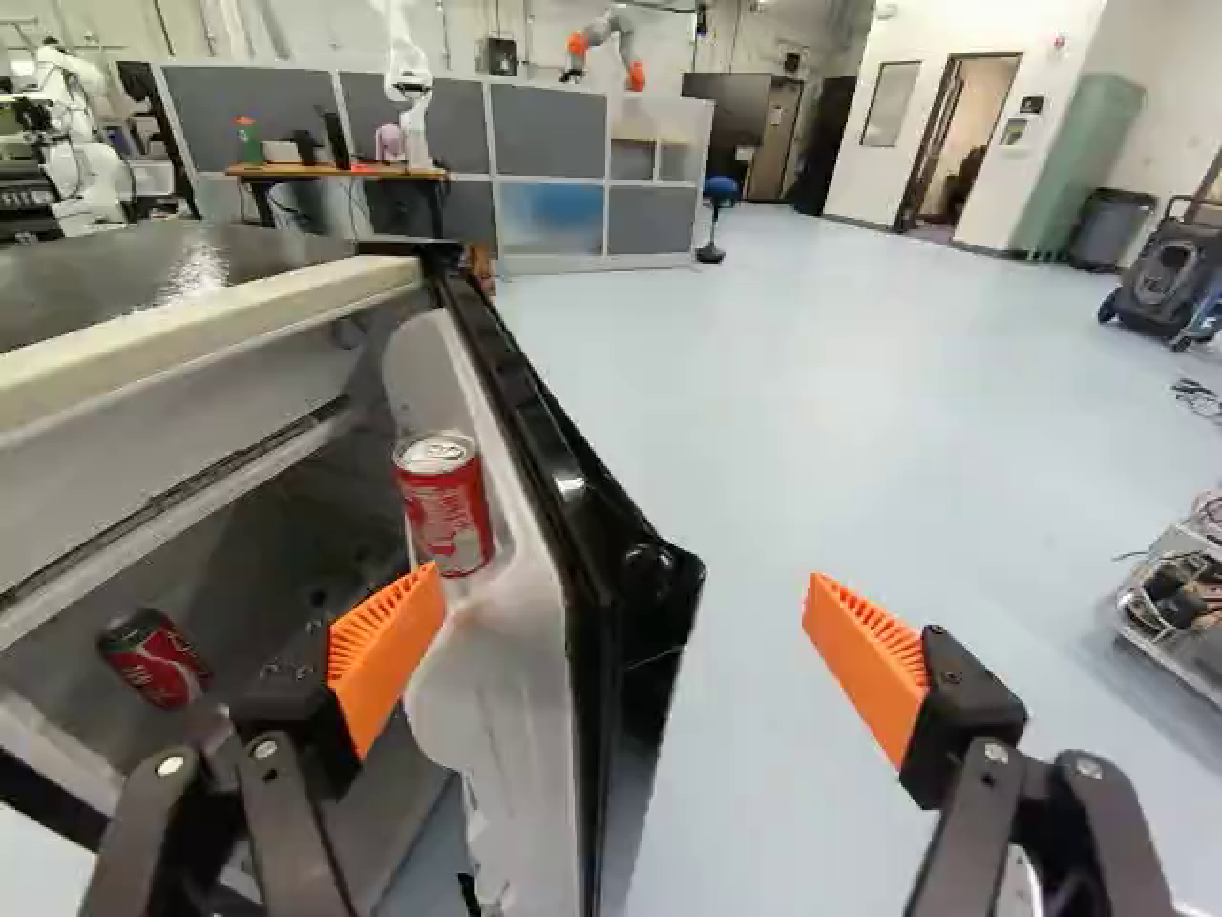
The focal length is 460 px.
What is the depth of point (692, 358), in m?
2.454
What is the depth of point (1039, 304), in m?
3.853
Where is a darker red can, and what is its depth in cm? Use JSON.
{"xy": [157, 660], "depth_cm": 44.0}
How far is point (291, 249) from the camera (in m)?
0.432
